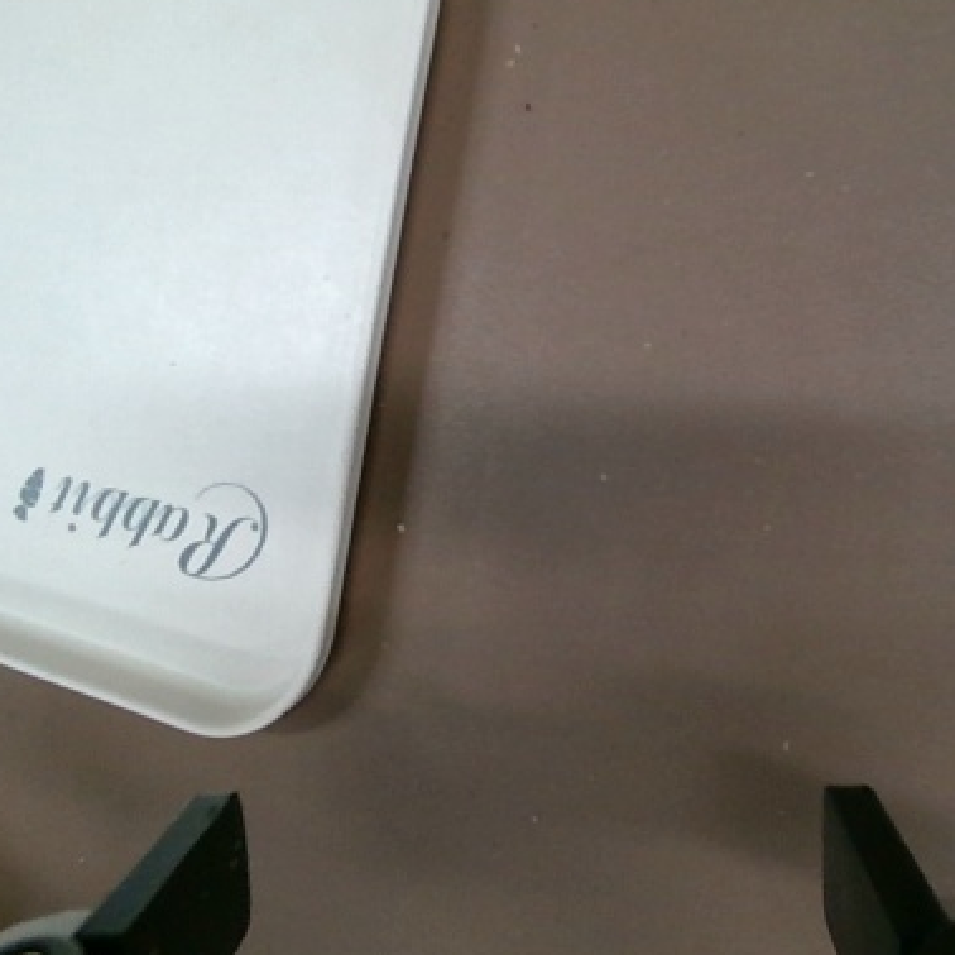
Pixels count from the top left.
If we only count the gripper's forward direction, how far is the tray @ (102,221) from the fingertips, in cm? Number only.
12.2
Horizontally speaking, is the tray @ (102,221) right of the tool tip?
no
